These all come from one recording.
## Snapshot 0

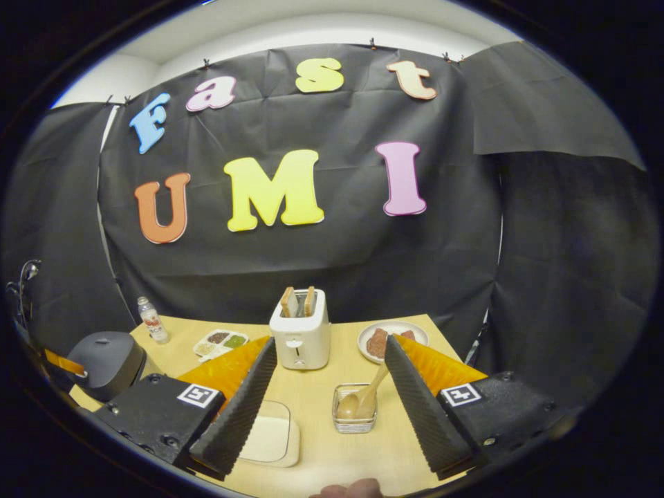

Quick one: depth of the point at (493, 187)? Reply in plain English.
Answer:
In this image, the depth of the point at (493, 187) is roughly 73.8 cm.
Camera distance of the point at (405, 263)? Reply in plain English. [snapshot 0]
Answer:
Along the camera's viewing axis, the point at (405, 263) is 79.9 cm out.
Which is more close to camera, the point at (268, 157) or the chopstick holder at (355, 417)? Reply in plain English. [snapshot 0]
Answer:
Out of the point at (268, 157) and the chopstick holder at (355, 417), closest to the camera is the chopstick holder at (355, 417).
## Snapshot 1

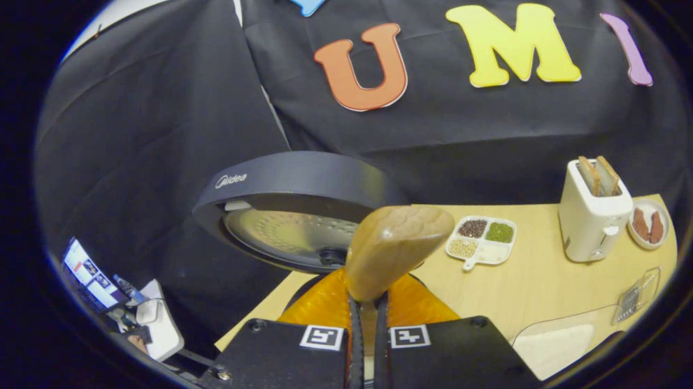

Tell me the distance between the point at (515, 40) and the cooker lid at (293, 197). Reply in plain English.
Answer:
Going straight from the point at (515, 40) to the cooker lid at (293, 197) covers 71.3 cm.
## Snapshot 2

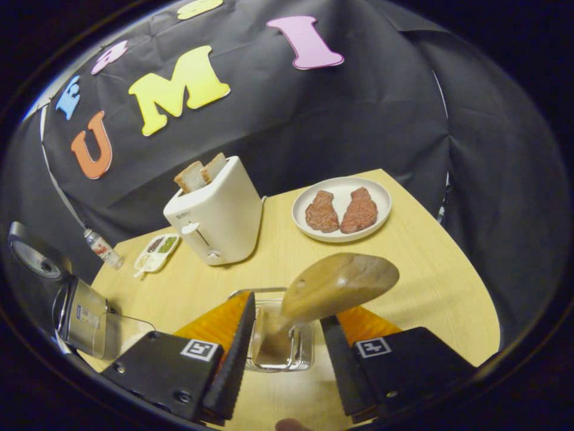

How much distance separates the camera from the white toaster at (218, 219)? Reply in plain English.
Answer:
The distance between the lens and the white toaster at (218, 219) is 29.0 cm.
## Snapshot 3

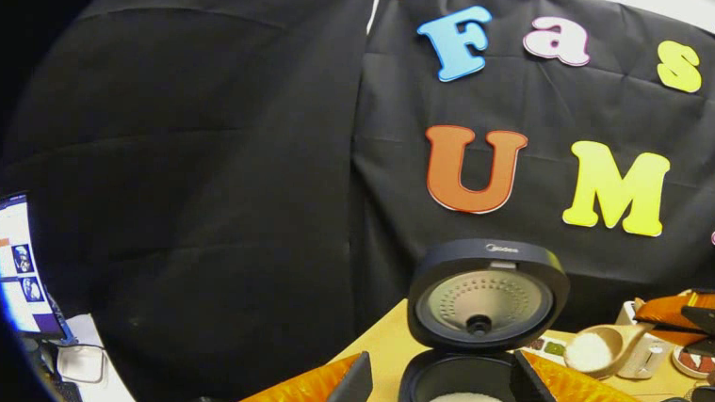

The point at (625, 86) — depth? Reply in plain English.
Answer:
Seen from the camera, the point at (625, 86) lies at a depth of 59.6 cm.
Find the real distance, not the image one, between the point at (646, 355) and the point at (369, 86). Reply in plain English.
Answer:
The Euclidean distance from the point at (646, 355) to the point at (369, 86) measures 119.4 cm.
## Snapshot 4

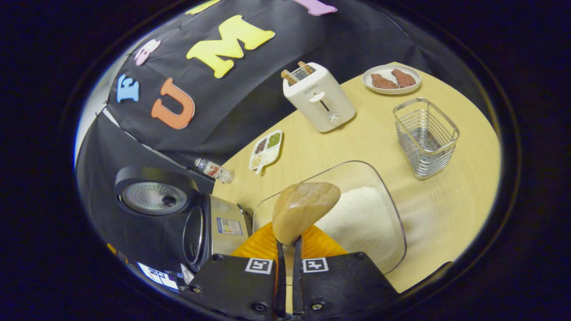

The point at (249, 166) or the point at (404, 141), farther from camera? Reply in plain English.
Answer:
Between the point at (249, 166) and the point at (404, 141), the object deeper in the scene is the point at (249, 166).
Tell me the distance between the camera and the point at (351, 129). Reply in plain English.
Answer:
The distance between the lens and the point at (351, 129) is 32.8 cm.
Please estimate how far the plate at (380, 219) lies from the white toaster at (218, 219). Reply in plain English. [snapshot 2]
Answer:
As the crow flies, the plate at (380, 219) to the white toaster at (218, 219) is 26.8 cm.
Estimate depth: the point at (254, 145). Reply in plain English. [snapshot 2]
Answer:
Seen from the camera, the point at (254, 145) lies at a depth of 55.3 cm.
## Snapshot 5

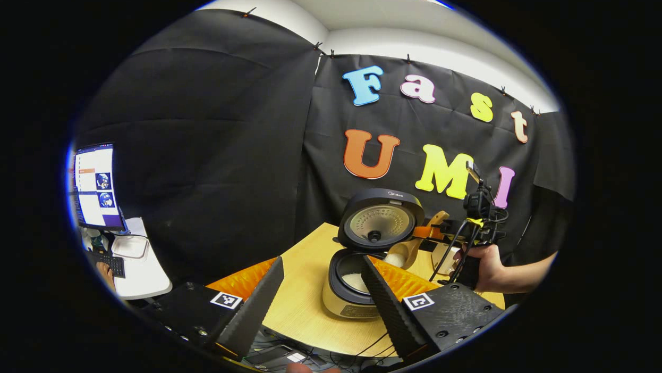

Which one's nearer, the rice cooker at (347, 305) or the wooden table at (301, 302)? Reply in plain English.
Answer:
Of the two, the rice cooker at (347, 305) and the wooden table at (301, 302), the one nearest the camera is the rice cooker.
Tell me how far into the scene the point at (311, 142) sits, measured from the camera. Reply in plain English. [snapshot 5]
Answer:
The distance from the camera to the point at (311, 142) is 98.4 cm.
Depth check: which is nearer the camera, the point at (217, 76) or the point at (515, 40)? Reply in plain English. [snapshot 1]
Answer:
Checking the point at (217, 76) against the point at (515, 40), the one with less depth is the point at (515, 40).
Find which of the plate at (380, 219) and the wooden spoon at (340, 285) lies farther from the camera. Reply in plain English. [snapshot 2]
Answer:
Between the plate at (380, 219) and the wooden spoon at (340, 285), the more distant from the lens is the plate.
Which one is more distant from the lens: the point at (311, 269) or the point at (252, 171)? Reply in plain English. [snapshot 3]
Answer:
Of the point at (311, 269) and the point at (252, 171), the one farther from the camera is the point at (311, 269).
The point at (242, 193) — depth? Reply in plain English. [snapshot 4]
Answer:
The z-distance from the camera to the point at (242, 193) is 50.4 cm.
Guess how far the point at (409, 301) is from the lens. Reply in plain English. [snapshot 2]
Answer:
The depth of the point at (409, 301) is 18.3 cm.
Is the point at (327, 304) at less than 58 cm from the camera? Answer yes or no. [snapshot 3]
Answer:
no
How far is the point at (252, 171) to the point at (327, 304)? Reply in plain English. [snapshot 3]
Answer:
The actual distance between the point at (252, 171) and the point at (327, 304) is close to 55.8 cm.
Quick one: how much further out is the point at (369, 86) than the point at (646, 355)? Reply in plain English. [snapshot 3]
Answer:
The depth offset of the point at (369, 86) relative to the point at (646, 355) is 67.4 cm.
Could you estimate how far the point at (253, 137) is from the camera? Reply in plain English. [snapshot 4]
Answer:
Measured from the camera, the point at (253, 137) is 74.9 cm away.
